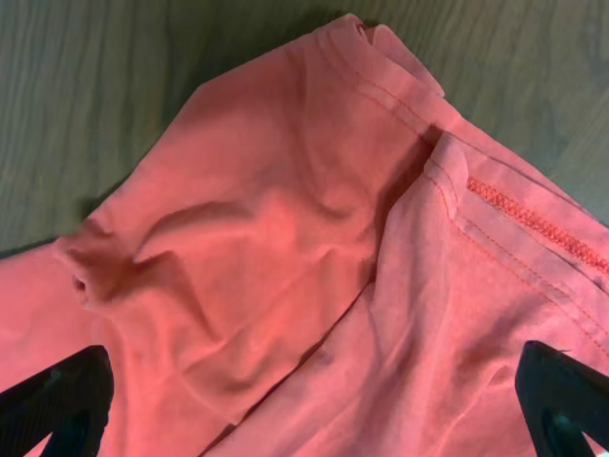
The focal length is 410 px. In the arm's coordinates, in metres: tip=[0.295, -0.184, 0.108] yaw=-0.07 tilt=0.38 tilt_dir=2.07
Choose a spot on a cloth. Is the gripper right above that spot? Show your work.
Cloth: at (319, 271)
Going straight down, the gripper lands at: (360, 272)
Offset right in the image: about -0.022 m
Offset up in the image: about -0.001 m
Image right, in the arm's axes = (cos(yaw), sin(yaw)) = (cos(-0.07), sin(-0.07)) = (0.998, -0.070)
Image up, in the arm's axes = (-sin(yaw), cos(yaw)) = (0.070, 0.998)
Move = offset right * image right + offset up * image up = -0.022 * (0.998, -0.070) + (-0.001) * (0.070, 0.998) = (-0.022, 0.001) m
Target = tip + move = (0.295, -0.184) + (-0.022, 0.001) = (0.273, -0.183) m
Length of the move = sqrt((-0.022)^2 + 0.001^2) = 0.022 m
Lined up (within 0.02 m)? 0.022 >= 0.02, so no
